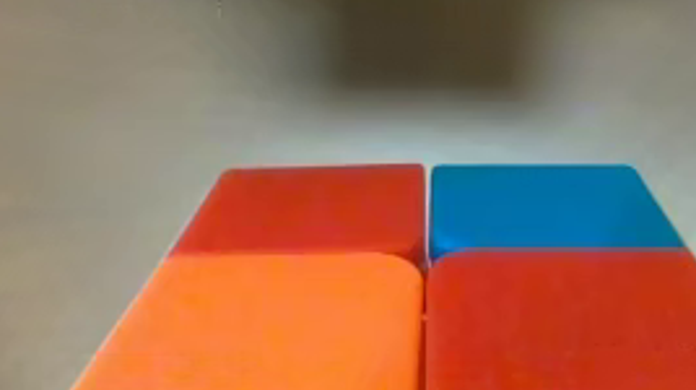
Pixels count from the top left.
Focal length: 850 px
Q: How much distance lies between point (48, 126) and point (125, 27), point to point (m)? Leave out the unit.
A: 0.027
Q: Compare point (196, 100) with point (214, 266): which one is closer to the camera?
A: point (214, 266)
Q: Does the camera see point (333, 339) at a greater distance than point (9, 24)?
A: no
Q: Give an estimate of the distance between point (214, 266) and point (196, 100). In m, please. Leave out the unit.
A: 0.096
